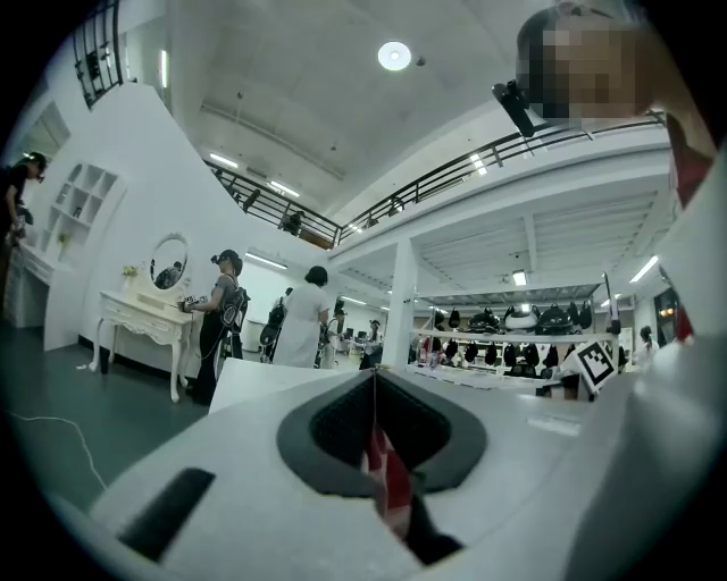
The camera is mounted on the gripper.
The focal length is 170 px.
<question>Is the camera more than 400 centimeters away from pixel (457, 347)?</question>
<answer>No</answer>
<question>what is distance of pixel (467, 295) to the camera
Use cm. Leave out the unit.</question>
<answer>171.1</answer>
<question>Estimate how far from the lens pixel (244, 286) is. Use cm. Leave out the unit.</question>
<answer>392.1</answer>
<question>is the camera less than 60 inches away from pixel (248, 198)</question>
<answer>No</answer>
